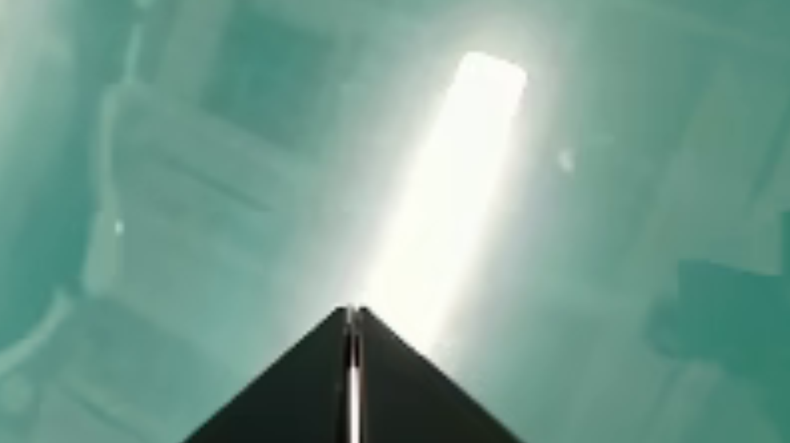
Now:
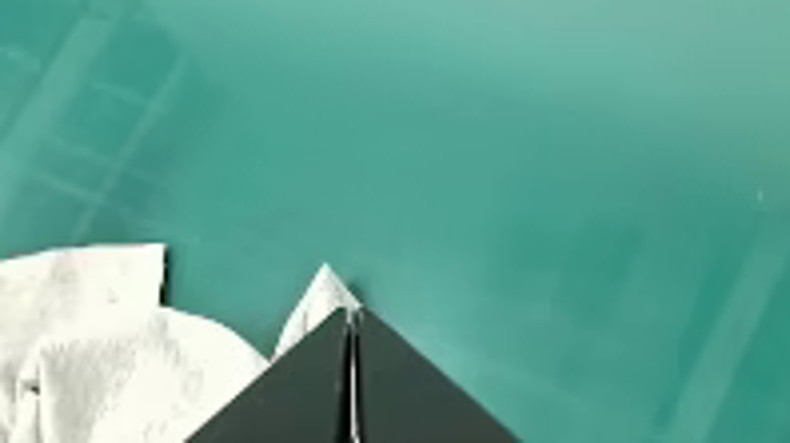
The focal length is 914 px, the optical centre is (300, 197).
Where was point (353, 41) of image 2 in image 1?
out of view
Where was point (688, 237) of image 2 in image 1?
out of view
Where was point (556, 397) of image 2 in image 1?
[678, 58]
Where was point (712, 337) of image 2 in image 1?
out of view
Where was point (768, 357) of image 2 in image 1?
out of view
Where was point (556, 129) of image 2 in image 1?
out of view
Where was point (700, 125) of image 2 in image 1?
out of view
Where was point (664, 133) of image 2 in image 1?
out of view
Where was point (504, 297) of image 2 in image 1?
out of view
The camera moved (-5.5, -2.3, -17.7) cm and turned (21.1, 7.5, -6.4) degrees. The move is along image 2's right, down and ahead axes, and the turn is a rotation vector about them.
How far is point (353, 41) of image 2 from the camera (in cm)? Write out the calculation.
Same point in image 1: out of view, so can't triangulate
Estimated depth: about 69.5 cm
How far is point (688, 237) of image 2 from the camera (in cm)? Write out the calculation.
Same point in image 1: out of view, so can't triangulate
Estimated depth: about 55.5 cm
